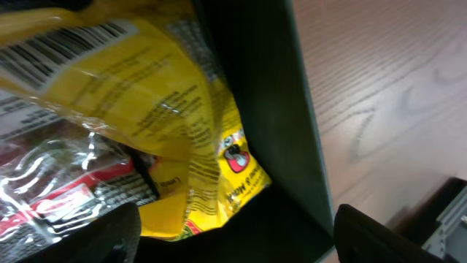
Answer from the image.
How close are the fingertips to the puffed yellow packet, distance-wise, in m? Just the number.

0.069

